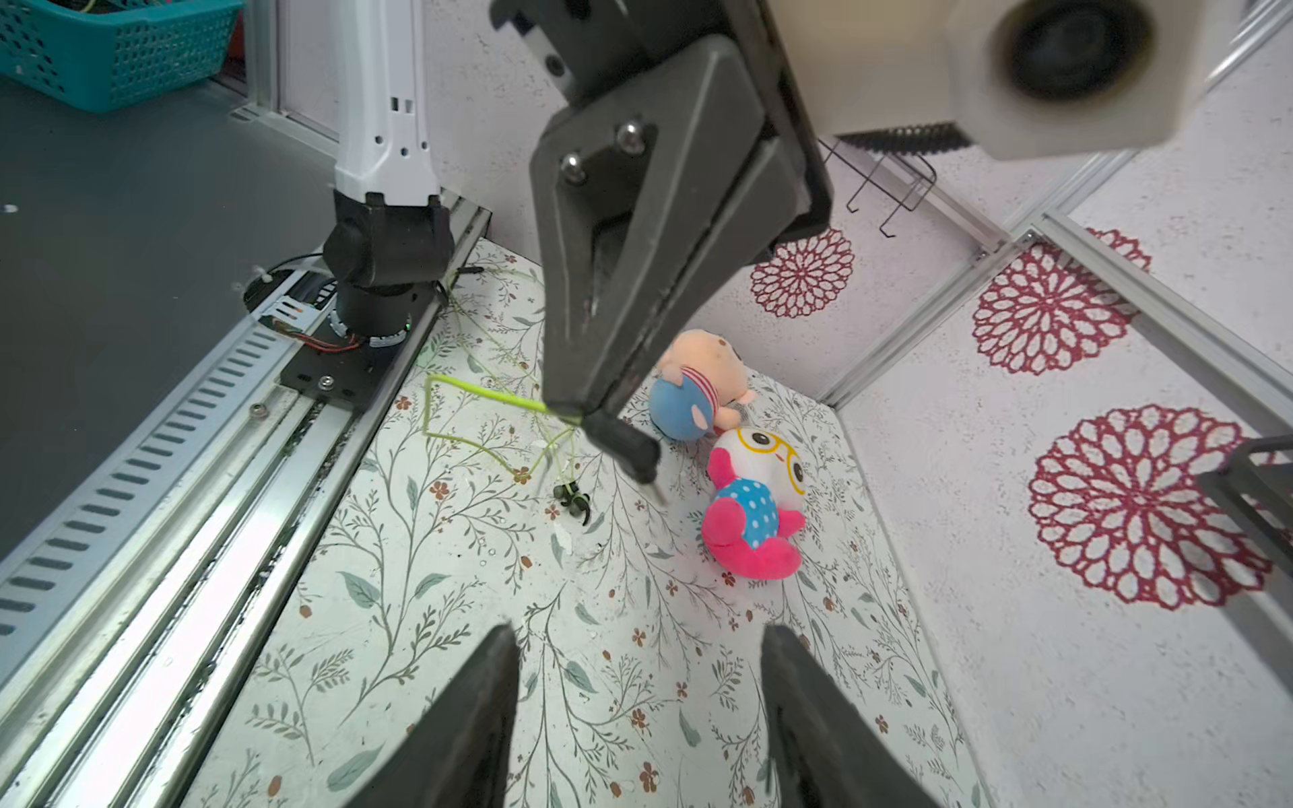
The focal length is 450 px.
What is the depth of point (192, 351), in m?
0.370
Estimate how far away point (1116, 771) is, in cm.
45.6
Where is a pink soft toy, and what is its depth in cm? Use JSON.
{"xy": [756, 466], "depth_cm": 53.7}
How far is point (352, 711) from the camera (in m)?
0.287
